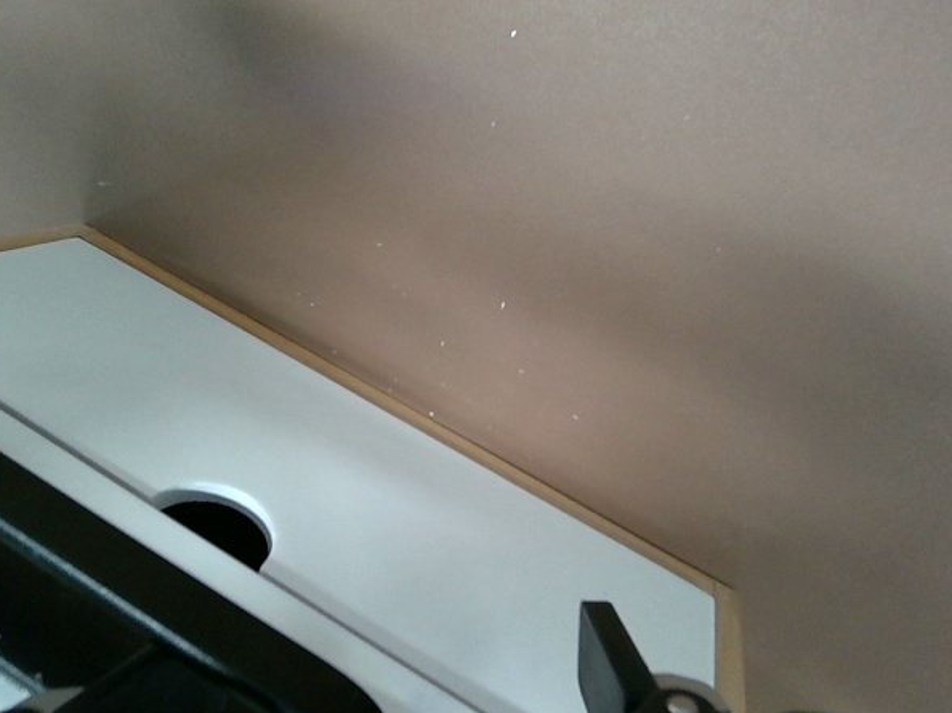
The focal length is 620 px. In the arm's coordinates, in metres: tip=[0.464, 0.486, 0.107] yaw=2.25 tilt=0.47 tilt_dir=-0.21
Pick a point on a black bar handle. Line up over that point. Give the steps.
Black bar handle: pixel (119, 627)
Going straight down, the gripper lands at: (402, 612)
Offset right in the picture ≈ -0.042 m
Offset up in the picture ≈ 0.023 m (as if seen from straight overhead; perspective puts the point's pixel below the landing spot)
Picture right, in the arm's axes = (cos(yaw), sin(yaw)) = (cos(2.25), sin(2.25)) = (-0.628, 0.778)
Picture up, in the arm's axes = (-sin(yaw), cos(yaw)) = (-0.778, -0.628)
Move = offset right × picture right + offset up × picture up = -0.042 × (-0.628, 0.778) + 0.023 × (-0.778, -0.628) = (0.008, -0.047) m
Target = tip + move = (0.464, 0.486) + (0.008, -0.047) = (0.472, 0.439) m
Length of the move = √(0.008² + (-0.047)²) = 0.048 m
Lined up to begin with (within 0.02 m)? 0.048 ≥ 0.02, so no
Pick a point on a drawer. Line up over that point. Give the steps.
Drawer: pixel (406, 527)
Going straight down, the gripper lands at: (402, 612)
Offset right in the picture ≈ -0.017 m
Offset up in the picture ≈ -0.005 m (as if seen from straight overhead; perspective puts the point's pixel above the landing spot)
Picture right, in the arm's axes = (cos(yaw), sin(yaw)) = (cos(2.25), sin(2.25)) = (-0.628, 0.778)
Picture up, in the arm's axes = (-sin(yaw), cos(yaw)) = (-0.778, -0.628)
Move = offset right × picture right + offset up × picture up = -0.017 × (-0.628, 0.778) + (-0.005) × (-0.778, -0.628) = (0.015, -0.010) m
Target = tip + move = (0.464, 0.486) + (0.015, -0.010) = (0.479, 0.476) m
Length of the move = √(0.015² + (-0.010)²) = 0.018 m
Lined up to begin with (within 0.02 m)? 0.018 < 0.02, so yes
